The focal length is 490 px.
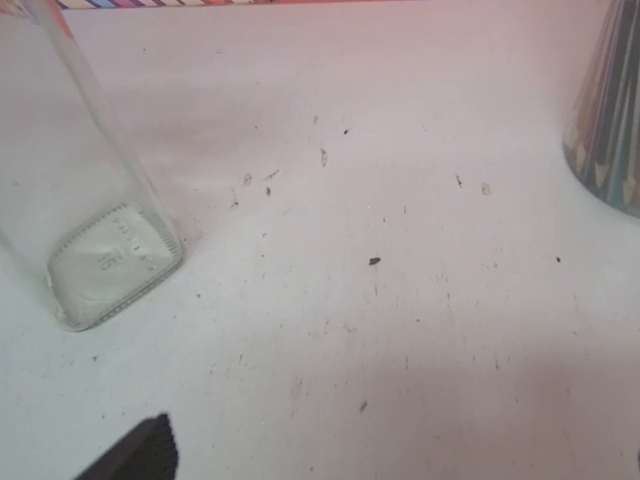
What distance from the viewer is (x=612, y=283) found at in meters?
0.20

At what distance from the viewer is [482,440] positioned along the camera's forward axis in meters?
0.17

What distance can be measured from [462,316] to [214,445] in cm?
10.1

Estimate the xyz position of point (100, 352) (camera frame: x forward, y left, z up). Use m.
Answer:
(0.227, 0.085, -0.040)

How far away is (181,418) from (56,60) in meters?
0.12

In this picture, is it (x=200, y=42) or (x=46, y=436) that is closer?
(x=46, y=436)

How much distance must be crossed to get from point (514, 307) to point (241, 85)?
0.715 ft

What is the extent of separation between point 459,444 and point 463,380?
0.83 inches

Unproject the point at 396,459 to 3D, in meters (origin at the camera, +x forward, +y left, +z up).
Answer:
(0.178, -0.028, -0.069)

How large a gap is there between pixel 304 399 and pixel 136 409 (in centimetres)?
6.2

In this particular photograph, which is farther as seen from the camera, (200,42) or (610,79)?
(200,42)

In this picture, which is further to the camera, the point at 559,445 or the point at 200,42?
the point at 200,42

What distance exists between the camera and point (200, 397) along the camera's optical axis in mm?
207

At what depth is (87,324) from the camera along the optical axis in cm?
23.5

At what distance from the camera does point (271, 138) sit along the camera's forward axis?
0.29 m

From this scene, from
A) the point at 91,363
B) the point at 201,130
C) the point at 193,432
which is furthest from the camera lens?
the point at 201,130

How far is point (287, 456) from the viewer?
18.8cm

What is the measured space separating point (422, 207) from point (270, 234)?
0.243 feet

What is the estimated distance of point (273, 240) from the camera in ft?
0.80

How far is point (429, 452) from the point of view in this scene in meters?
0.18

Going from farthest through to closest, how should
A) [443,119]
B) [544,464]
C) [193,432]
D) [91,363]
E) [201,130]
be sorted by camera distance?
[201,130] > [443,119] > [91,363] > [193,432] > [544,464]

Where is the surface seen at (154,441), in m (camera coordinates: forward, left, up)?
(0.103, 0.028, -0.033)

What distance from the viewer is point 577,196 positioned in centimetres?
22.4
